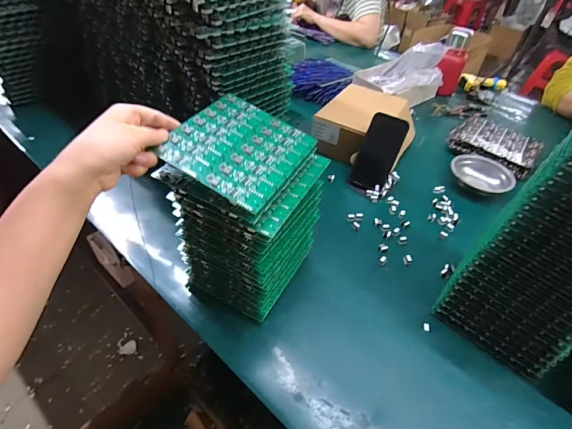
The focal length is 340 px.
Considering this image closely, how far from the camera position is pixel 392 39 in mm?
2563

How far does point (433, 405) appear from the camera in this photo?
414 mm

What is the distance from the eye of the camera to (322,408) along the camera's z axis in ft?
1.329

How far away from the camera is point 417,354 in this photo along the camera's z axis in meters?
0.458

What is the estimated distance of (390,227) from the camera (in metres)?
0.622

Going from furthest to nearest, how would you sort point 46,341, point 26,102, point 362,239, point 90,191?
1. point 46,341
2. point 26,102
3. point 362,239
4. point 90,191

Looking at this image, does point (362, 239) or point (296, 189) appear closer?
point (296, 189)

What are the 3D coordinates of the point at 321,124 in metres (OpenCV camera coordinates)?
(0.078, -0.197, 0.738)

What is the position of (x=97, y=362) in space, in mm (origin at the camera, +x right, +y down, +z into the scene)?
(-588, 461, 1057)

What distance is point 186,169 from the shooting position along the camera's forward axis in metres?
0.356

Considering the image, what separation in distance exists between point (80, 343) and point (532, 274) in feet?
3.992

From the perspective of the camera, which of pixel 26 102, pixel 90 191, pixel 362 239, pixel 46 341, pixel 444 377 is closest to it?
pixel 90 191

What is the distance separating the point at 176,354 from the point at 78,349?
1.049 ft

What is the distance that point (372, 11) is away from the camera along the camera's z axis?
1207 millimetres

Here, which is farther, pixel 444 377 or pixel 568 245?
pixel 444 377

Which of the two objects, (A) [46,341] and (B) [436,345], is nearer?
(B) [436,345]

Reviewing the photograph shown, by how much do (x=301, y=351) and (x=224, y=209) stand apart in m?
0.226

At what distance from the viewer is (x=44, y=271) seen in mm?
293

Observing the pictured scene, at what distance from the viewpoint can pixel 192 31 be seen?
454 mm

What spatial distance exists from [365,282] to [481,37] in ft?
8.053

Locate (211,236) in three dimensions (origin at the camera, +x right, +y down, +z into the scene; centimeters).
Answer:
(-9.2, 2.7, 41.8)

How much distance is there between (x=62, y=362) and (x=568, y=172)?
1.295m

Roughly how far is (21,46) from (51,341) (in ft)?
2.778
